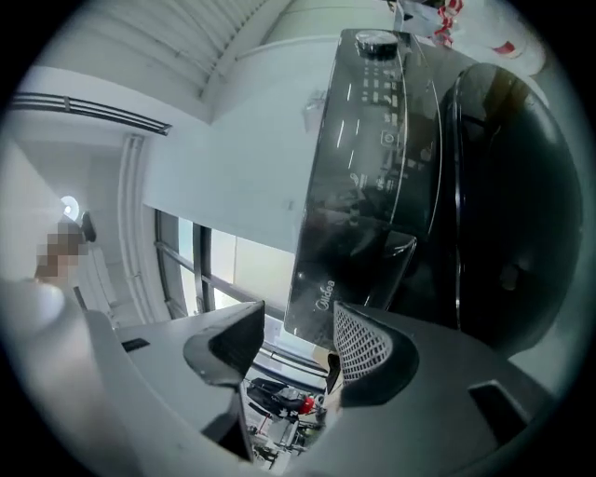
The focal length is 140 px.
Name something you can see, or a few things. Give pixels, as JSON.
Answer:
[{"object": "detergent drawer", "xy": [350, 260]}]

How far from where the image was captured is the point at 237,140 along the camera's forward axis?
1153mm

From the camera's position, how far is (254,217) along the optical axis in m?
1.208

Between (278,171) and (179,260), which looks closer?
(278,171)

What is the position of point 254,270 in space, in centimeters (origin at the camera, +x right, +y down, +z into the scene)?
(-52.3, 44.4, 167.8)

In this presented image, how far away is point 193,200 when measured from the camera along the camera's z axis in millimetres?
1430

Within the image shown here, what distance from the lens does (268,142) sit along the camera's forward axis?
3.518ft

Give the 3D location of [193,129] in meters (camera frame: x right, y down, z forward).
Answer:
(-1.311, -1.340, 1.287)

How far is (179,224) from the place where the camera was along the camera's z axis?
79.88 inches

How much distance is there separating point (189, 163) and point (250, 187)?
41.72 inches

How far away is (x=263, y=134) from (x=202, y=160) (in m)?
0.806

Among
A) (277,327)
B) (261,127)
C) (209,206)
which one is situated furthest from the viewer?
(277,327)

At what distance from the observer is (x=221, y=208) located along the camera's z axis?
1306 mm

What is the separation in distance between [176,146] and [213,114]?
2.653 ft

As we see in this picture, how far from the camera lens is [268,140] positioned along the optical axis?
106.9 cm

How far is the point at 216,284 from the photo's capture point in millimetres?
1877

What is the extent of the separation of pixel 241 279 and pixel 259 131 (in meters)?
1.719

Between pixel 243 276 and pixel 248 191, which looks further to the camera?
pixel 243 276
